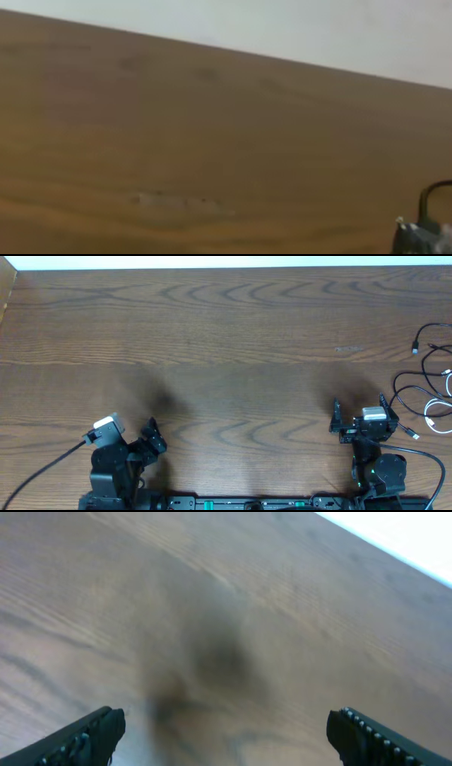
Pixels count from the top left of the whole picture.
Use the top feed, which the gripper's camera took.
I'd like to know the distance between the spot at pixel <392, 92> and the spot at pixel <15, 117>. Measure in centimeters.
about 46.8 cm

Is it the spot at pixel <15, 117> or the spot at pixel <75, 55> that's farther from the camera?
the spot at pixel <75, 55>

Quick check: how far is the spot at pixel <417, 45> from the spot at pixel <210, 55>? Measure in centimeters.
about 26.9 cm

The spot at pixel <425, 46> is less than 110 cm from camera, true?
yes

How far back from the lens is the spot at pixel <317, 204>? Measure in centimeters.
about 41.7 cm

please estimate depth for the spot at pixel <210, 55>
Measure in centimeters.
about 60.7 cm

